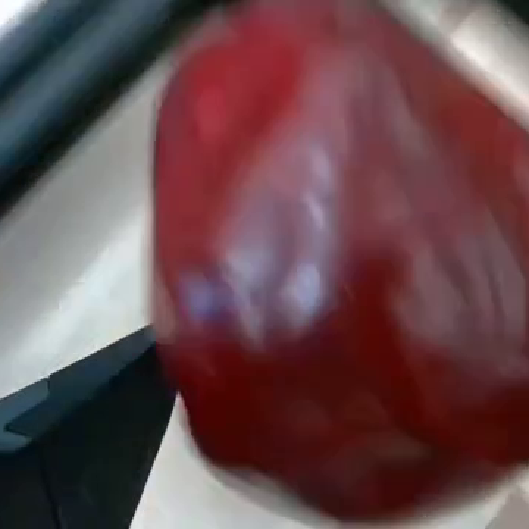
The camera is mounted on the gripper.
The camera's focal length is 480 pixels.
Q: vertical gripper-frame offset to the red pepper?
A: 0.032 m up.
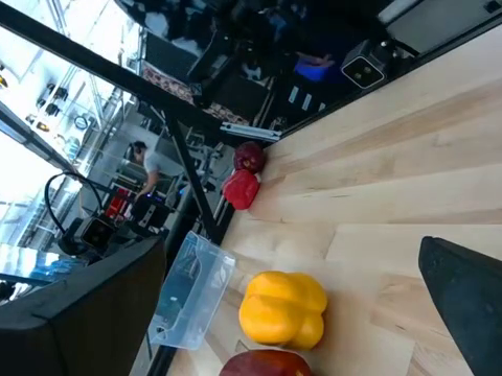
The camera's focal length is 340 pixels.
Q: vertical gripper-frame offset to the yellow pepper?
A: 0.143 m down.
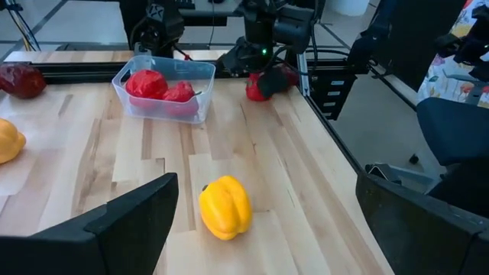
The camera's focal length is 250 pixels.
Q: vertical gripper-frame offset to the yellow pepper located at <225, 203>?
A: 0.140 m down.
